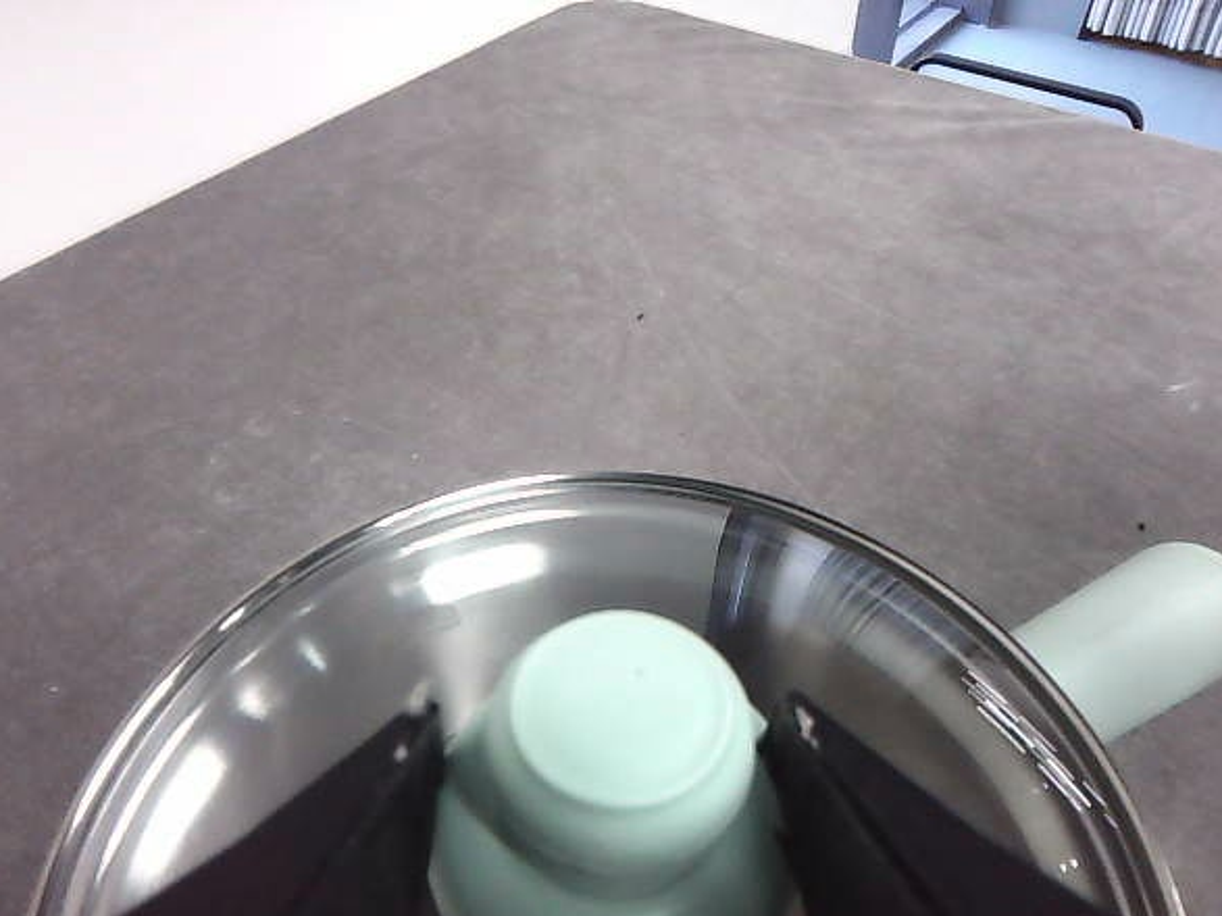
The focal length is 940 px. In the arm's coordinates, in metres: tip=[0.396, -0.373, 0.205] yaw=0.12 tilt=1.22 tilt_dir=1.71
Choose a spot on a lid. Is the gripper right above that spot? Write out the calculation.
Lid: pixel (434, 594)
Where the gripper would land: (616, 728)
Error right in the image ≈ -0.035 m
Error up in the image ≈ 0.051 m
Image right, in the arm's axes = (cos(yaw), sin(yaw)) = (cos(0.12), sin(0.12)) = (0.993, 0.120)
Image up, in the arm's axes = (-sin(yaw), cos(yaw)) = (-0.120, 0.993)
Move = error right × image right + error up × image up = -0.035 × (0.993, 0.120) + 0.051 × (-0.120, 0.993) = (-0.041, 0.046) m
Target = tip + move = (0.396, -0.373) + (-0.041, 0.046) = (0.355, -0.327) m
Length of the move = √((-0.041)² + 0.046²) = 0.062 m
Lined up (within 0.02 m)? 0.062 ≥ 0.02, so no
